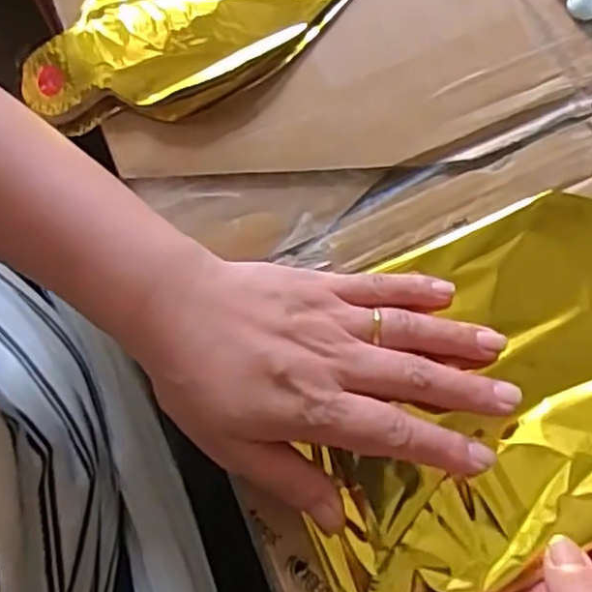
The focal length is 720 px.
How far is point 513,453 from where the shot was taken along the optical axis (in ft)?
1.12

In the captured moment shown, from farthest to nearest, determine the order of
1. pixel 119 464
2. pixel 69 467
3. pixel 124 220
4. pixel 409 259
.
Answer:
pixel 119 464, pixel 69 467, pixel 409 259, pixel 124 220

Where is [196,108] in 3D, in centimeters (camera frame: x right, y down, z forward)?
(-5.3, -10.1, 37.1)

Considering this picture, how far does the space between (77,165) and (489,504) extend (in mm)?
235

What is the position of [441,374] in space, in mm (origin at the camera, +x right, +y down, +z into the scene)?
(64, 31, 327)

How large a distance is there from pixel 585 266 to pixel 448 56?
13.6cm

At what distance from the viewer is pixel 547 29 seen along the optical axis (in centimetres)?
39.8

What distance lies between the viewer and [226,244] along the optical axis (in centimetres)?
36.7

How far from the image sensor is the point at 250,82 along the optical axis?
14.51 inches

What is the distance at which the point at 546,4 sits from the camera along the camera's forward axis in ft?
1.32

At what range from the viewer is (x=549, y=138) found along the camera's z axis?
38.1cm

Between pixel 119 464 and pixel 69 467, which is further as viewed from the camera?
pixel 119 464

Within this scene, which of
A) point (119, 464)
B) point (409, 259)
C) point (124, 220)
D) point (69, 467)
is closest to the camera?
point (124, 220)

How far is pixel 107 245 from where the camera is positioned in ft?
1.01

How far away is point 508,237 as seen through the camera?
35.6 cm

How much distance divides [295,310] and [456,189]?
0.11 m

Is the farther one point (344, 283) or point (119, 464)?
point (119, 464)

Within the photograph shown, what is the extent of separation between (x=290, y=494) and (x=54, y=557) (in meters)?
0.17

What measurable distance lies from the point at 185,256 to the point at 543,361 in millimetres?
174

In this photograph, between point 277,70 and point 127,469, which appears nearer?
point 277,70

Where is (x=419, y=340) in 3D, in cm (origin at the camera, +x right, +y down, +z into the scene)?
(5.5, 1.7, 33.3)

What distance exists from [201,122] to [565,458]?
237 millimetres

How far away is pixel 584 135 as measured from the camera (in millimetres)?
382
